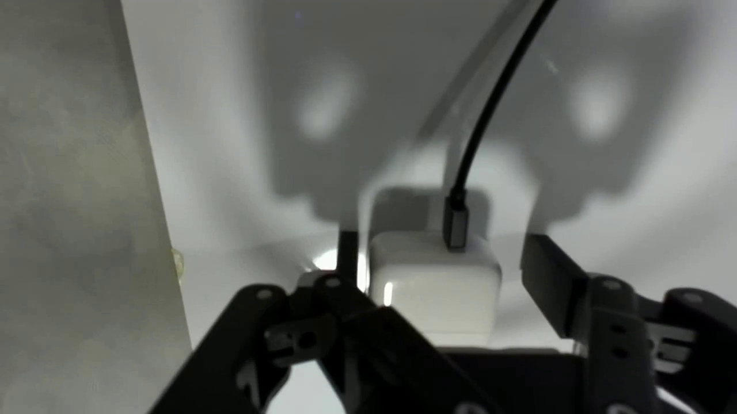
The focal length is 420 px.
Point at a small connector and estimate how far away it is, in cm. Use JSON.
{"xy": [454, 210], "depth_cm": 13.9}
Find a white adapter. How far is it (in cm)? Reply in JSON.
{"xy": [439, 285], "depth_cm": 13.3}
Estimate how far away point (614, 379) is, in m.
0.077
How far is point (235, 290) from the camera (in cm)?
17.7
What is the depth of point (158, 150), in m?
0.154
